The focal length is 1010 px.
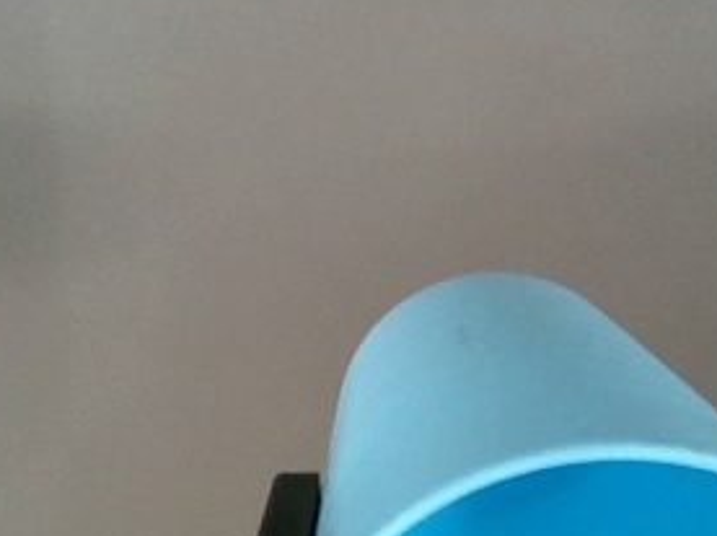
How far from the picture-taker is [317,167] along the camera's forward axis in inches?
17.72

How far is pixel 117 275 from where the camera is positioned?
1.535 ft

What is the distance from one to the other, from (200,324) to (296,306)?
0.05 metres

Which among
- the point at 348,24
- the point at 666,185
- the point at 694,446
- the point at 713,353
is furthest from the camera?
the point at 713,353

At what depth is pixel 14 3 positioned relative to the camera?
41.7cm

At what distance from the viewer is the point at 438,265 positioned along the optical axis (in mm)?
471

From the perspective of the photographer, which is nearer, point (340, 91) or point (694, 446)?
point (694, 446)

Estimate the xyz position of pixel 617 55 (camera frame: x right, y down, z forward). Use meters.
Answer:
(0.114, -0.094, 0.434)

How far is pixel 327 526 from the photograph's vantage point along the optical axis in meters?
0.14

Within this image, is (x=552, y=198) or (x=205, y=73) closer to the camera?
(x=205, y=73)

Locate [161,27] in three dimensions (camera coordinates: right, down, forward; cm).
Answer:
(-8.3, -10.3, 42.2)

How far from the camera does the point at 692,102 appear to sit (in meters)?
0.44

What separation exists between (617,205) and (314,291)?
14.7 cm

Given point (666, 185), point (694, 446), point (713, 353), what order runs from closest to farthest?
1. point (694, 446)
2. point (666, 185)
3. point (713, 353)

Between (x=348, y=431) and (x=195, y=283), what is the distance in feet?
1.05

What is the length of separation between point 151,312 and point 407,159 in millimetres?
140

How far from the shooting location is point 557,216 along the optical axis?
0.46 m

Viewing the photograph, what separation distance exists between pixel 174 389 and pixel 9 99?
15.7cm

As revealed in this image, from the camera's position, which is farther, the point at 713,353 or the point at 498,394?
the point at 713,353

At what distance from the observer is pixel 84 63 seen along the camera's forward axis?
0.43 metres

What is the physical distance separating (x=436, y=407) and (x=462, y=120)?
1.044 ft

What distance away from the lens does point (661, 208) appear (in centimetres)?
46.4

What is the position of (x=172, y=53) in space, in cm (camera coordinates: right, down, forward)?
(-8.0, -9.2, 42.7)
